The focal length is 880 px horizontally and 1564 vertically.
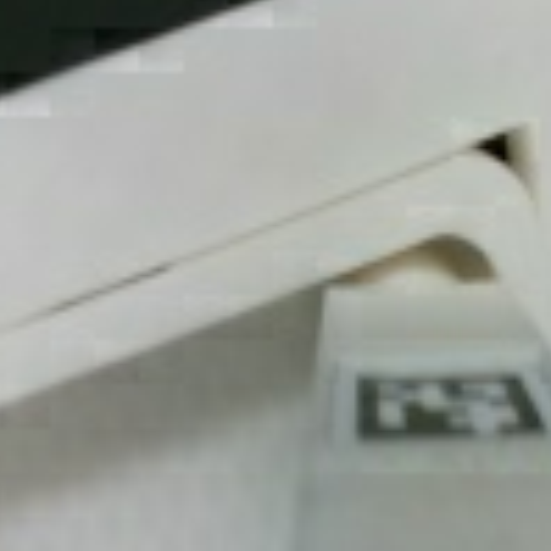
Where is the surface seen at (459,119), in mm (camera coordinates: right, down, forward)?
(31, -15, 146)

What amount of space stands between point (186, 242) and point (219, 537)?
0.05 meters

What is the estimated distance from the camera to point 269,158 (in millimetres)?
149

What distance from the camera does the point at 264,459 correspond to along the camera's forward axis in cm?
18.0

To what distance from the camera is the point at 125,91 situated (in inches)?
5.92

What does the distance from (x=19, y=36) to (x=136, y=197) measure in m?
0.04

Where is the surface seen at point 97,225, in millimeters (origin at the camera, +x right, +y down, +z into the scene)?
(-29, -4, 152)

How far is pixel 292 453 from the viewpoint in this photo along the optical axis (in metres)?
0.18

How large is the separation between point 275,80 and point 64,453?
0.219ft

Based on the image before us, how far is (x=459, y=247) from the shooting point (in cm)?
15.2

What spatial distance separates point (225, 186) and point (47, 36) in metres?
0.05

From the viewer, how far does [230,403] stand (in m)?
0.18

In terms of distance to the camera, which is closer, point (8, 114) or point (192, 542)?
point (8, 114)

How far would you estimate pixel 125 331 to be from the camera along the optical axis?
0.15 metres

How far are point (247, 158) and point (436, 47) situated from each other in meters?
0.03

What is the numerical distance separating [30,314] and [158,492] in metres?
0.04

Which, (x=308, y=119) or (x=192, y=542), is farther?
(x=192, y=542)

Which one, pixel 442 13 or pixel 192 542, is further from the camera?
pixel 192 542

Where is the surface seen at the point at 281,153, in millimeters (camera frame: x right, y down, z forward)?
(1, -11, 149)

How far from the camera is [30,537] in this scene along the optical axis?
0.608 ft

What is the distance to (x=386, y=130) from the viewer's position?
147 mm
